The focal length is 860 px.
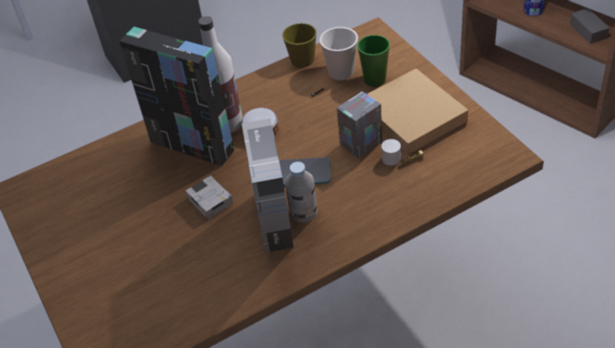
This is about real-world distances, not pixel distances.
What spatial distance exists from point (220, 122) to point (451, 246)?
1.000 metres

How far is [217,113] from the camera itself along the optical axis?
6.132ft

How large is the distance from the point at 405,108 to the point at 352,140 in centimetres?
16.5

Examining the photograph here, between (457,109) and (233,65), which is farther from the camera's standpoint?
(233,65)

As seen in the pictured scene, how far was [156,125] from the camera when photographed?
197.2 cm

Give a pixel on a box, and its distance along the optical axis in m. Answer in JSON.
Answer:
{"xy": [360, 124], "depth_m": 1.875}

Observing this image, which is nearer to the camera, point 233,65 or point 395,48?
point 395,48

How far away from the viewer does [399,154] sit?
6.241 feet

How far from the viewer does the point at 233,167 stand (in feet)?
6.417

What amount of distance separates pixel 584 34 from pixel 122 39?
1.545 meters

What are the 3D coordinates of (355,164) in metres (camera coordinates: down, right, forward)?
(-0.020, 0.108, 1.927)

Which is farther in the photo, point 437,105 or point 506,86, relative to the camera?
point 506,86

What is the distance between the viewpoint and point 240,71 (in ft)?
10.679

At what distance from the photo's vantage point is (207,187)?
188.1 centimetres

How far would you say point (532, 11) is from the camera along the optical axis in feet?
9.147

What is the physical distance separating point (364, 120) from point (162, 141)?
1.578 ft

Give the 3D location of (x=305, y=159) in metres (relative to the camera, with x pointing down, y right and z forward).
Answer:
(-0.034, -0.004, 1.941)

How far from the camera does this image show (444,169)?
1894mm
